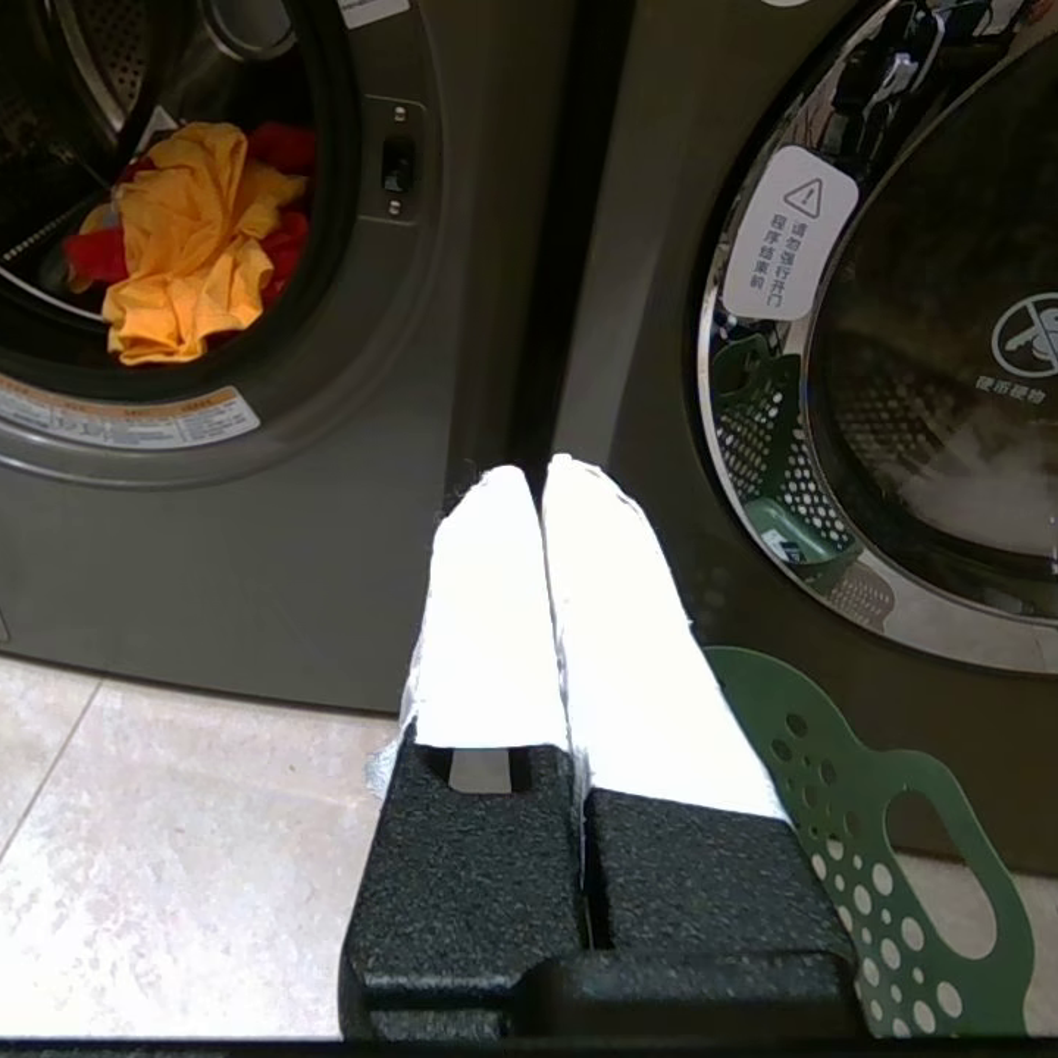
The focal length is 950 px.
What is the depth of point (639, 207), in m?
0.560
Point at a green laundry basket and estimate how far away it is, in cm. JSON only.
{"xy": [935, 994], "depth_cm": 56.8}
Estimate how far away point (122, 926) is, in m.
0.811
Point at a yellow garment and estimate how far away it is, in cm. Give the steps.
Location: (197, 203)
Edge pixels: (152, 361), (232, 126)
Span in the image = sqrt((232 - 152)^2 + (361 - 126)^2) = 248 px
Real span: about 20.0 cm
Depth = focal length * real span / span in the image = 950 * 20.0 / 248 = 76.6 cm
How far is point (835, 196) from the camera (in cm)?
50.9
